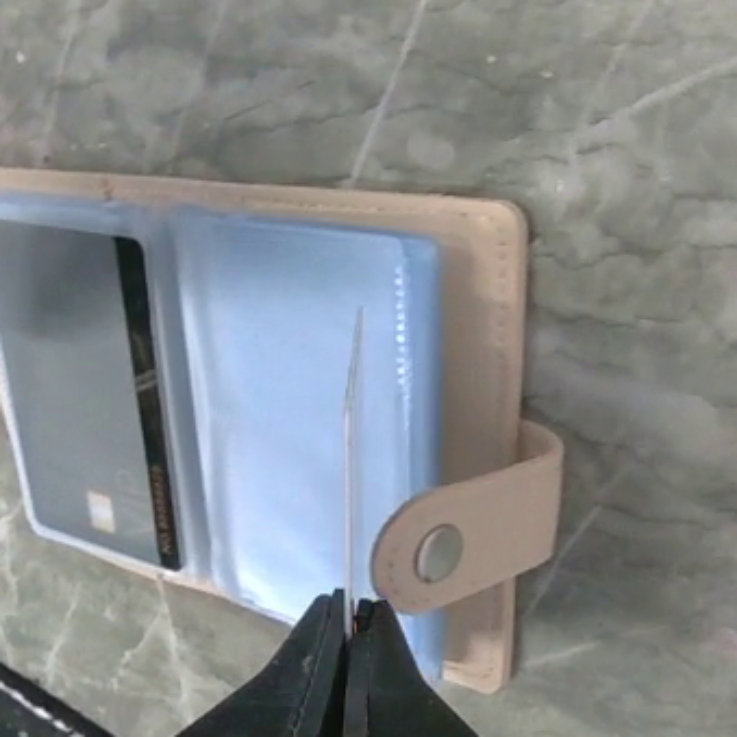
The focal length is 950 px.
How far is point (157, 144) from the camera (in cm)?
20.4
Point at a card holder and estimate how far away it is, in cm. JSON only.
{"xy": [470, 555], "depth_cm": 16.0}
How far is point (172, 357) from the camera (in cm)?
21.3
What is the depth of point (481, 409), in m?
0.180
